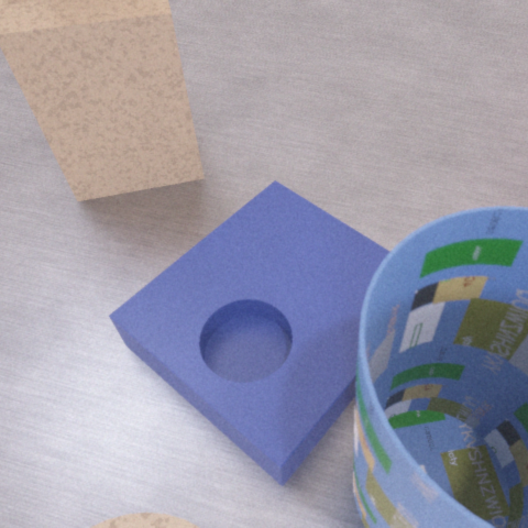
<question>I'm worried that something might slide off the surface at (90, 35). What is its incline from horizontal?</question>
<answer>90°</answer>
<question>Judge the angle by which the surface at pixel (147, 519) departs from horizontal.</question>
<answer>0°</answer>
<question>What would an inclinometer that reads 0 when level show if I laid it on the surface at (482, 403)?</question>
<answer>85°</answer>
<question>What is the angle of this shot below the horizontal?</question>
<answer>54°</answer>
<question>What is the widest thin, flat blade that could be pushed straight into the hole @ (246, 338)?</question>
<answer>2 inches</answer>
